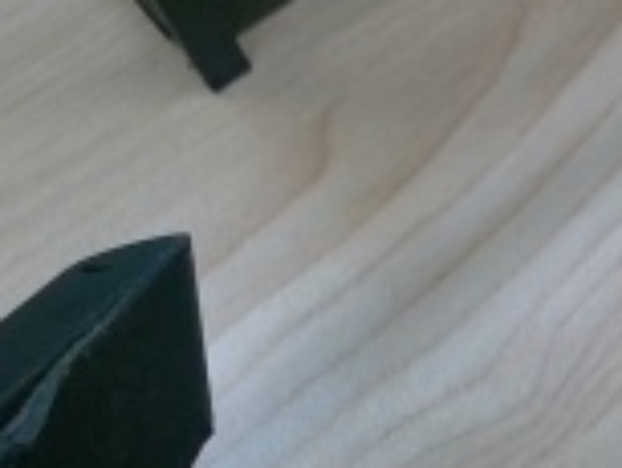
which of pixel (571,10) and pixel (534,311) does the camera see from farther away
pixel (571,10)

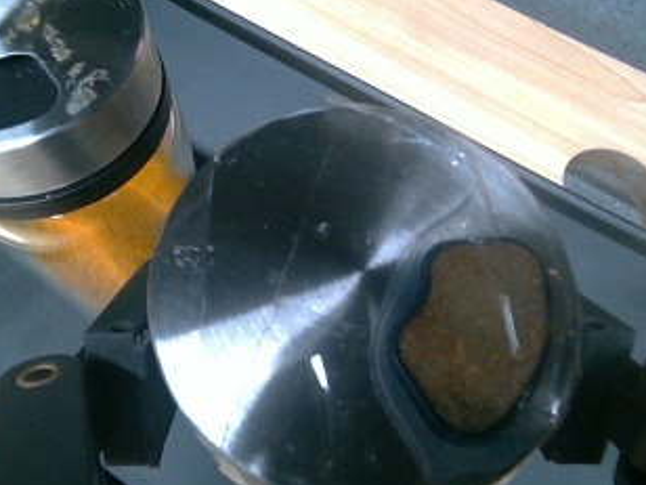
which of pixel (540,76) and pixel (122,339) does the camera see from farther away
pixel (540,76)

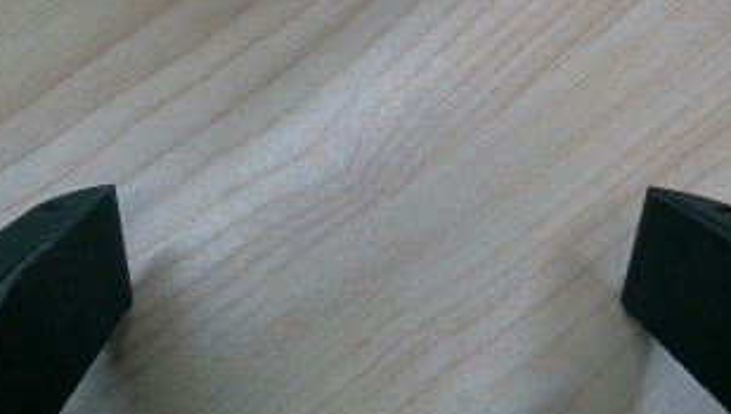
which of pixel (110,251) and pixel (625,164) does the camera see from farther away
pixel (625,164)

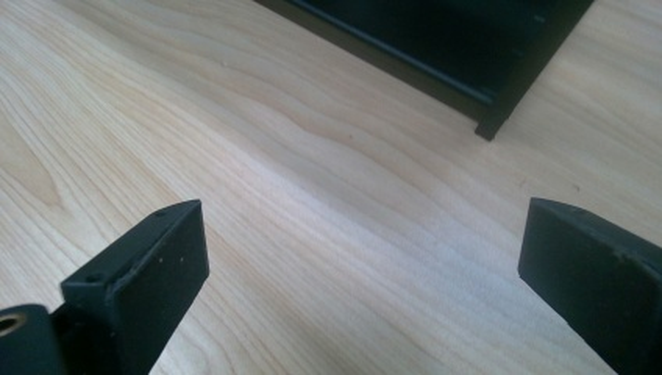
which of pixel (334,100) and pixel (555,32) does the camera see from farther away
pixel (334,100)

